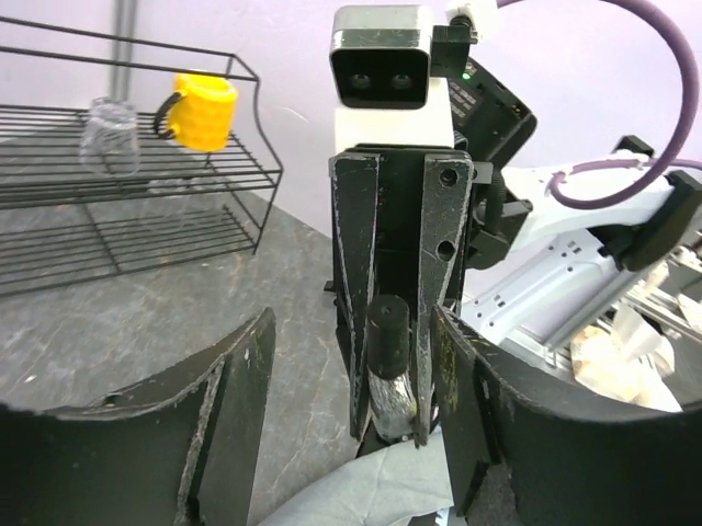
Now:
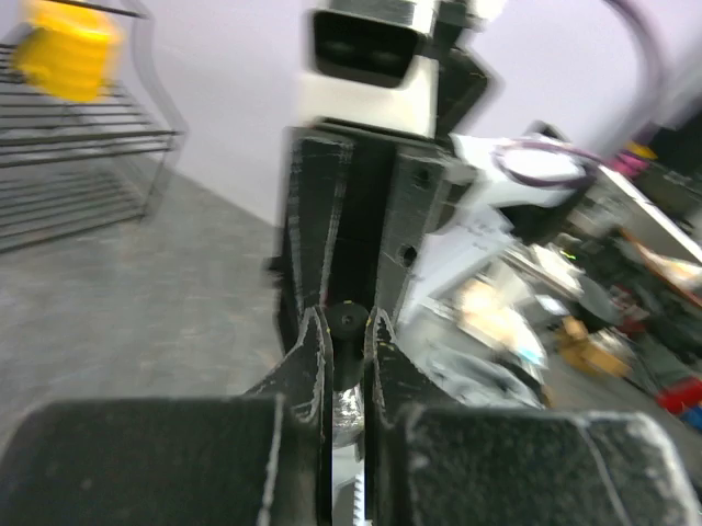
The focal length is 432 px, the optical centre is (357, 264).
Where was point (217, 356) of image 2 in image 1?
[305, 376]
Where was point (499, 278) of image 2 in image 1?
[625, 327]
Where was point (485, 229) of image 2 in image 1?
[580, 252]
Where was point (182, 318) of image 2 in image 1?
[277, 337]
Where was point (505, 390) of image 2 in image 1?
hidden
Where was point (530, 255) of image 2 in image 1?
[673, 308]
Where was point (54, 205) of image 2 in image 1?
[184, 236]
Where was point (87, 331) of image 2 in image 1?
[195, 340]
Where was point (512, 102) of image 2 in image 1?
[620, 125]
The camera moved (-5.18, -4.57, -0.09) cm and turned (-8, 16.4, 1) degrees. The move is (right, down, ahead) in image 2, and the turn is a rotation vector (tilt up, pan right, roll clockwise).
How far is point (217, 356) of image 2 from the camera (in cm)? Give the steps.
In image 1: (305, 376)
Lens distortion: small
With the camera's turn undone = (305, 376) rotated by (8, -16.4, -1) degrees = (176, 321)
Parallax in x = 176 − 217 = -41 px
Pixels from centre = 176 − 357 = -181 px
Depth = (focal length × move right − pixels from centre × move ahead) / parallax = (432 × (-5.18) − (-181) × (-0.09)) / (-41) = (-2237.76 − 16.29) / (-41) = -2254.05 / (-41) = 55.0 cm
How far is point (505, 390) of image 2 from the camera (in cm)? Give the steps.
In image 1: hidden, so can't triangulate
Depth by eye ≈ 78.6 cm
